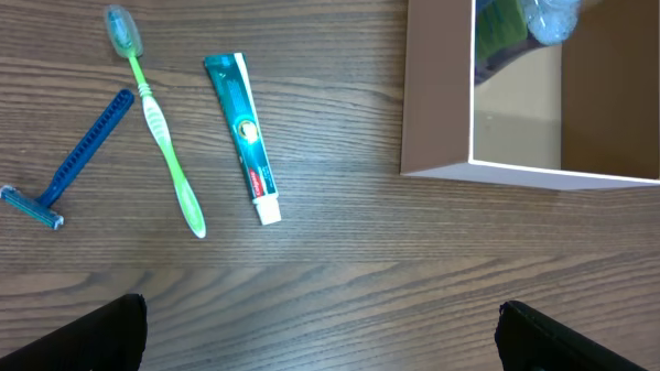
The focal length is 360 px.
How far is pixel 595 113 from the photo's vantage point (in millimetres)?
347

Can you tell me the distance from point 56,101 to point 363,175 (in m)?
0.250

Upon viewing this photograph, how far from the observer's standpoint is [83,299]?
262mm

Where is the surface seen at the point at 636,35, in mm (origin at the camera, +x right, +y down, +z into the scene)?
(268, -131, 315)

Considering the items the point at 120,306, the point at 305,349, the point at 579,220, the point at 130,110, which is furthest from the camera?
the point at 579,220

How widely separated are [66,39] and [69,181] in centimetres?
11.1

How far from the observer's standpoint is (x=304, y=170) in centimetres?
31.1

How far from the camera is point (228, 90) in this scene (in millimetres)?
286

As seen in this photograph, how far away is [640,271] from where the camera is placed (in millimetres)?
399

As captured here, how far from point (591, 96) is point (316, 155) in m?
0.278

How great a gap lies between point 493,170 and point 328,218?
13.6 centimetres

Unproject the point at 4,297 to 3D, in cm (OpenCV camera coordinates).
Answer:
(-23.3, 8.1, 25.0)

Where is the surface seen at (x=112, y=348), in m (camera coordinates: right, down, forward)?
(-0.049, 0.037, 0.080)

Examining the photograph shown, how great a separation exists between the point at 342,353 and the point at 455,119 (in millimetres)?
216

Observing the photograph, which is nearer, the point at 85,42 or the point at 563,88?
the point at 85,42

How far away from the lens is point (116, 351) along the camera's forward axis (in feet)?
0.266

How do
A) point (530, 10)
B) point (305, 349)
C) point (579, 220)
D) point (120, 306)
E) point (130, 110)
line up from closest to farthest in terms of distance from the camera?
point (120, 306) < point (530, 10) < point (130, 110) < point (305, 349) < point (579, 220)

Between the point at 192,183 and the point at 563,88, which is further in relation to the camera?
the point at 563,88

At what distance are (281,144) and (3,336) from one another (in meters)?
0.245

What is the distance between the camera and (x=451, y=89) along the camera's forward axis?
0.263 metres

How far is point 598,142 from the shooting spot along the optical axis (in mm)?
341

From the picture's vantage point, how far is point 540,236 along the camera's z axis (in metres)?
0.369
